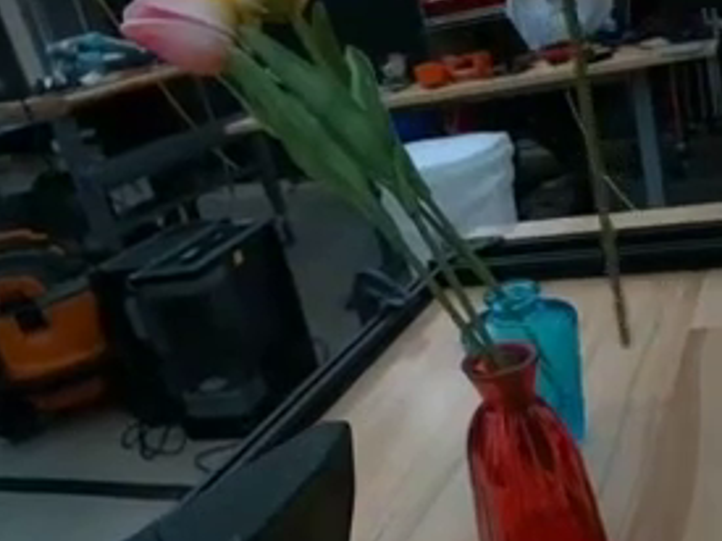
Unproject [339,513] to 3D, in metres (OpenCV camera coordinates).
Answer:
(-0.002, 0.028, 0.097)

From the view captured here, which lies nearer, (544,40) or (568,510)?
(568,510)

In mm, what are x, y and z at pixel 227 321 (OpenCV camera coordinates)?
(-366, 148, 2484)

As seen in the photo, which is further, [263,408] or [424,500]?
[263,408]

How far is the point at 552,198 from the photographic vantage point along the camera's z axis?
10.276ft

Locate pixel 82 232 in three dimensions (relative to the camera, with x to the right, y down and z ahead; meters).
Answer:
(-1.102, -0.146, 3.667)

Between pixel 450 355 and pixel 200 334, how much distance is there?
1.932 m

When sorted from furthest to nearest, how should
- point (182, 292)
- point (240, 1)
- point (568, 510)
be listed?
point (182, 292) > point (568, 510) > point (240, 1)

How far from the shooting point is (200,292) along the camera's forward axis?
8.045 feet

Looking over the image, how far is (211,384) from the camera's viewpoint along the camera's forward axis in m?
2.593

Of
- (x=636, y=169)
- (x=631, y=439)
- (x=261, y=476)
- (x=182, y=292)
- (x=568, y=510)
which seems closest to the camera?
(x=261, y=476)

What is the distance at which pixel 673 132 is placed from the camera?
3194 millimetres

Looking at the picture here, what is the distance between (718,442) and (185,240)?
8.115 feet

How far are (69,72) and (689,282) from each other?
11.995 feet

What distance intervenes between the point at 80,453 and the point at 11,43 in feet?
10.014

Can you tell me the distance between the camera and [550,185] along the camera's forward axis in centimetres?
319.1

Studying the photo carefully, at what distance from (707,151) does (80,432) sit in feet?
8.275

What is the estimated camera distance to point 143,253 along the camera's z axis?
274.0 cm

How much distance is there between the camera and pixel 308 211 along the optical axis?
166.14 inches

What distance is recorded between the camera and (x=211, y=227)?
2.876 meters

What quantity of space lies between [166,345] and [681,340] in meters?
2.144

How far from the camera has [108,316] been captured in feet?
9.078

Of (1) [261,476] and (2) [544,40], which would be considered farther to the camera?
(2) [544,40]
